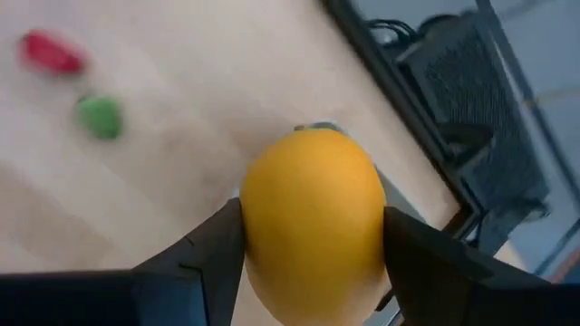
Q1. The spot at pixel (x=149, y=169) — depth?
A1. 268 millimeters

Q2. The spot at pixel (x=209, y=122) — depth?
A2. 277 millimeters

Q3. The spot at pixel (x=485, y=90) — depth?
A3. 364 millimeters

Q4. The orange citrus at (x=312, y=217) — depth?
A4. 90 millimeters

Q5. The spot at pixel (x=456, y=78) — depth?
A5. 345 millimeters

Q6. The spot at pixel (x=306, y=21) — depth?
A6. 290 millimeters

